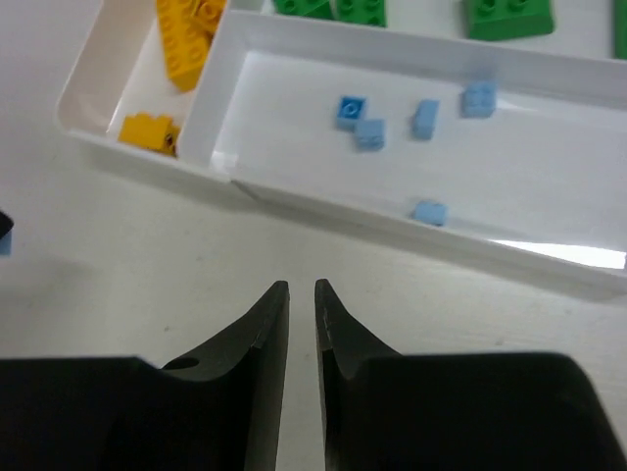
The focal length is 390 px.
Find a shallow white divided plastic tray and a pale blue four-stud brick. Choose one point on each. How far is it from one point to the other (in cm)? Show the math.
Shallow white divided plastic tray: pixel (530, 179), depth ≈ 21.2 cm
Pale blue four-stud brick: pixel (351, 110), depth ≈ 23.3 cm
Offset in the image plane ≈ 10.7 cm
Depth offset = 23.3 − 21.2 = 2.1 cm
Total distance = √(offset in the image plane² + depth offset²) = √(10.7² + 2.1²) = 10.9 cm
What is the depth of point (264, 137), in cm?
25.1
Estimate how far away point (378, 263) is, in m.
0.224
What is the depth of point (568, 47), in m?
0.219
